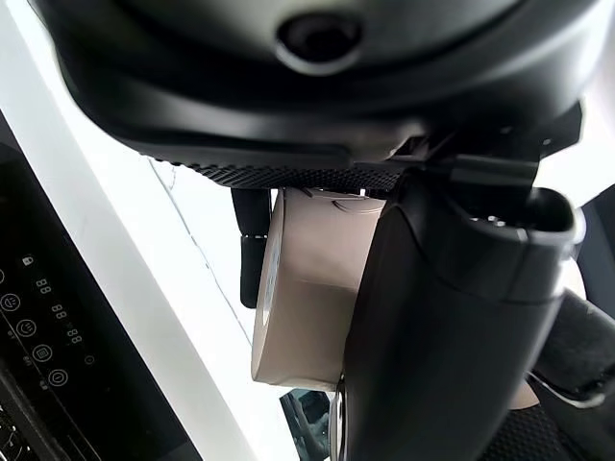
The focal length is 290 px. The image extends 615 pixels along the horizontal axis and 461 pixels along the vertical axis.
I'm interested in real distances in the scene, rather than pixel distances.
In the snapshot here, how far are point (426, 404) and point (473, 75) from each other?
64 millimetres

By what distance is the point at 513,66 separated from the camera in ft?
0.143

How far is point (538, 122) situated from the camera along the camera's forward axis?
0.052 m

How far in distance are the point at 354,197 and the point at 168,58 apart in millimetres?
68

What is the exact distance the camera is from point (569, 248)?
5.0 centimetres

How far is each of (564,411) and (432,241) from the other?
78 millimetres

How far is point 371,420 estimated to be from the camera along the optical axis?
7.3 cm

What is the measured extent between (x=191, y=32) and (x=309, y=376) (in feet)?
0.289

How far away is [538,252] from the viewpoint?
4.9 centimetres

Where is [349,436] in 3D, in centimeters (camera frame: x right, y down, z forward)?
(0.8, 5.4, 8.2)

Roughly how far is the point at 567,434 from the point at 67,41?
0.153m

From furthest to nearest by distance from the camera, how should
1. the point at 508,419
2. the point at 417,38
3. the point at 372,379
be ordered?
the point at 508,419, the point at 372,379, the point at 417,38

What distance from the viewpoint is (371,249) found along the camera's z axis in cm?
7.7

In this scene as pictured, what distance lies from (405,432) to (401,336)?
25mm

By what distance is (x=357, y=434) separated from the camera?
3.03 inches

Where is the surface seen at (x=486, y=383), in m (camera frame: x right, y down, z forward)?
(0.033, 0.028, 0.058)

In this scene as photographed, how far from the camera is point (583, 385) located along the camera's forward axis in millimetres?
79

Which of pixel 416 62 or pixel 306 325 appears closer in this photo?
pixel 416 62

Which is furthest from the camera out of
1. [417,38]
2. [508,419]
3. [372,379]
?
[508,419]

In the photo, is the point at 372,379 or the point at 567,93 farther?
the point at 372,379

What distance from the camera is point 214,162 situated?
6.5 cm

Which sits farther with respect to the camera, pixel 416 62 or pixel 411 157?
pixel 411 157

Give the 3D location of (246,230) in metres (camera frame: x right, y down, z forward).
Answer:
(-0.035, -0.006, 0.139)
